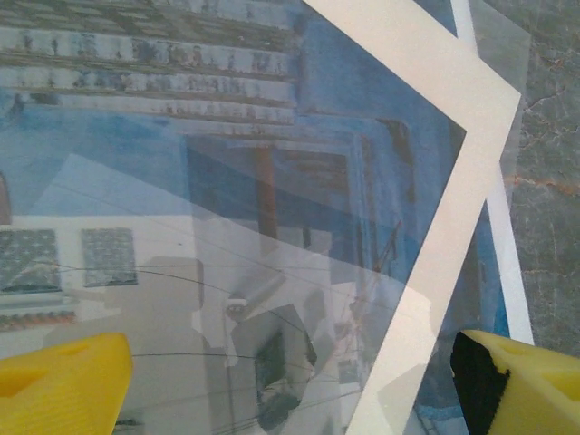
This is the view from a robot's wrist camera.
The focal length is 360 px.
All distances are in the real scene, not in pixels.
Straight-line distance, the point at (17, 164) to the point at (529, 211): 9.6 in.
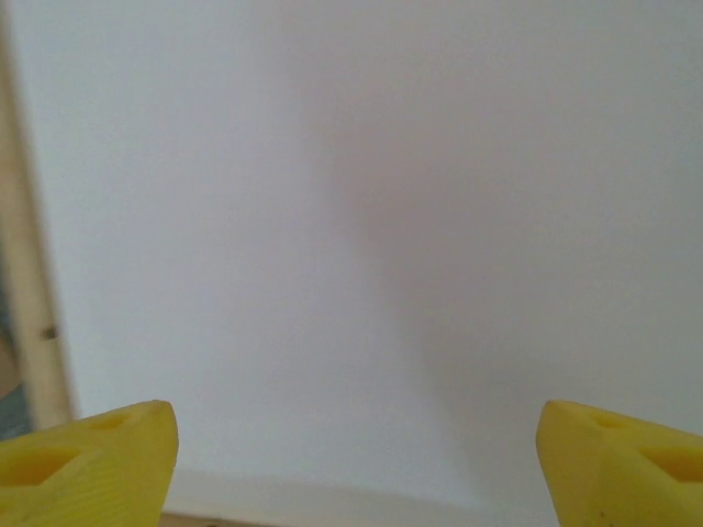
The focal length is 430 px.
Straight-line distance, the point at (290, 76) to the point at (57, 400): 6.9 in.
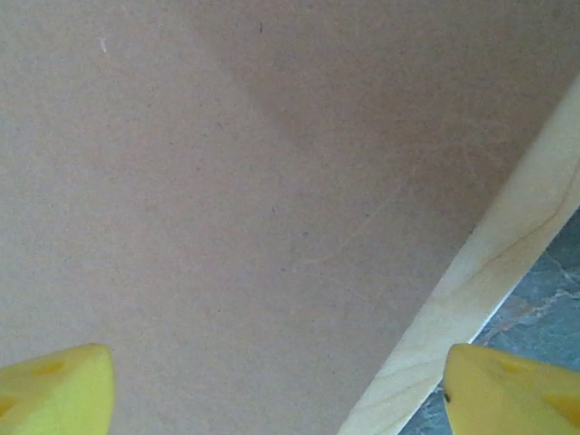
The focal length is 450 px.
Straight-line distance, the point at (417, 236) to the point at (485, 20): 2.0 in.
